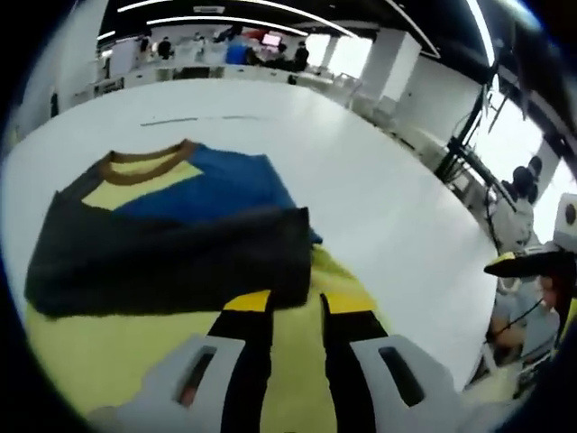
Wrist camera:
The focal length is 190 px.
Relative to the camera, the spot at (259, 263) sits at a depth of 12.6 cm.
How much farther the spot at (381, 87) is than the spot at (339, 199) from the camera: 279.8 cm.
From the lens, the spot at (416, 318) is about 13.6 cm away.
